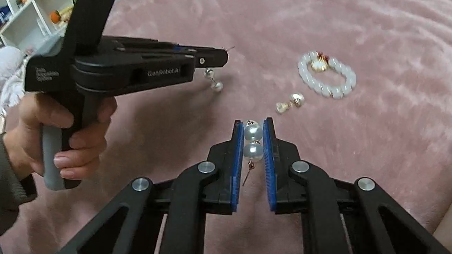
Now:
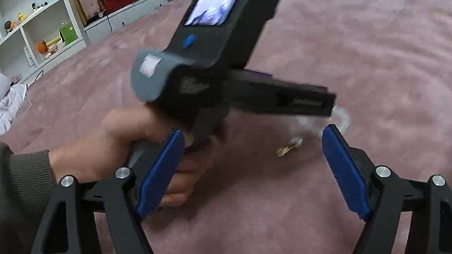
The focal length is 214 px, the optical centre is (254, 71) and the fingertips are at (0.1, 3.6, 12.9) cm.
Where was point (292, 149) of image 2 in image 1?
[293, 104]
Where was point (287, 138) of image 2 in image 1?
[289, 93]
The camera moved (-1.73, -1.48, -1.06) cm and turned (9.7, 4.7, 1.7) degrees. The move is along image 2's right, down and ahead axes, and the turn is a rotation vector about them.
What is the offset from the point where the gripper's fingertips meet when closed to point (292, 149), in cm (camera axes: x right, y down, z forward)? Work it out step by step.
Same point in image 1: (293, 104)
Lens distortion: too large to triangulate
Depth by eye ≈ 20.4 cm
Right of the camera ≈ 3.9 cm
Down from the camera ≈ 7.9 cm
Offset = (right, down, depth) - fingertips = (3.9, 7.9, 20.4) - (0.1, 3.6, 12.9) = (3.8, 4.3, 7.5) cm
Between the fingers? no
